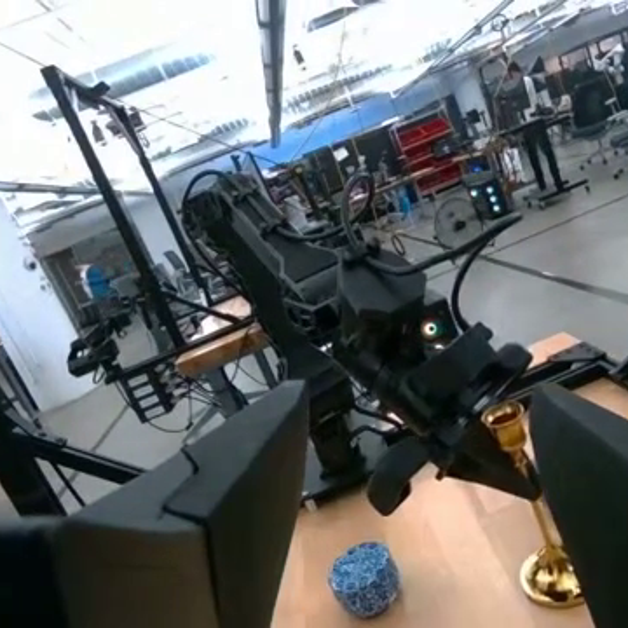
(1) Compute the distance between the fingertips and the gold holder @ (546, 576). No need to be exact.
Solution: 0.43 m
